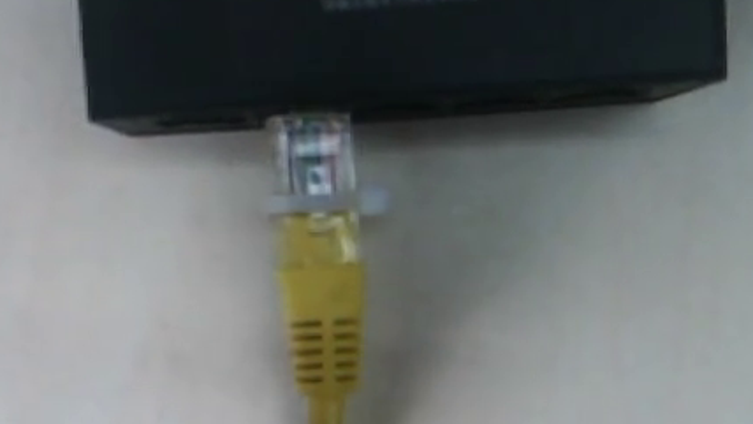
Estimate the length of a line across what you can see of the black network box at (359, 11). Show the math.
Real span ≈ 8.4 cm
Edge pixels: (81, 11), (723, 11)
Apparent span = 723 − 81 = 642 px
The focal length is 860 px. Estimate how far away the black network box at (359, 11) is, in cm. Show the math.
Distance from the camera = focal length × real span ÷ apparent span = 860 × 8.4 ÷ 642 = 11.3 cm
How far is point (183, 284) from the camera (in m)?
0.13
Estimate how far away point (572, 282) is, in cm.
13.0
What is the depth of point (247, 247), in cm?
13.0
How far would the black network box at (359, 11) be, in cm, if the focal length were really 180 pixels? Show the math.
Distance from the camera = focal length × real span ÷ apparent span = 180 × 8.4 ÷ 642 = 2.4 cm
